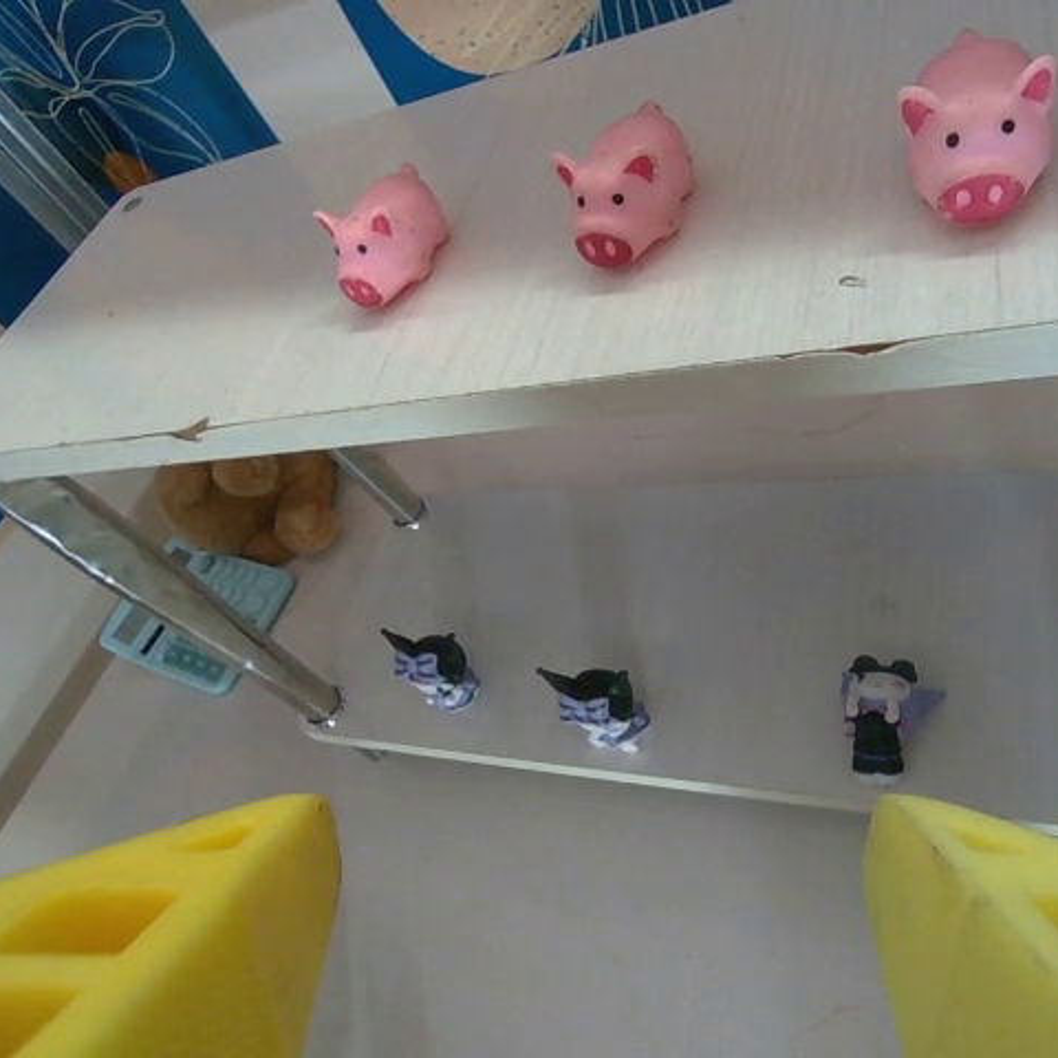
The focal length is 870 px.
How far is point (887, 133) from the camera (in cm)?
23.7
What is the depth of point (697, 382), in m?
0.214
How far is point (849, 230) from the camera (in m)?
0.219
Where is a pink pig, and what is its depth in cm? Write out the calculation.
Position in the image: (975, 111)
Opposite edges: (904, 122), (1052, 132)
Size in pixels = √((1052 - 904)² + (132 - 122)²) = 148 px
True size ≈ 3.2 cm
Depth = focal length · true size / size in pixels = 870 · 3.2 / 148 = 18.8 cm
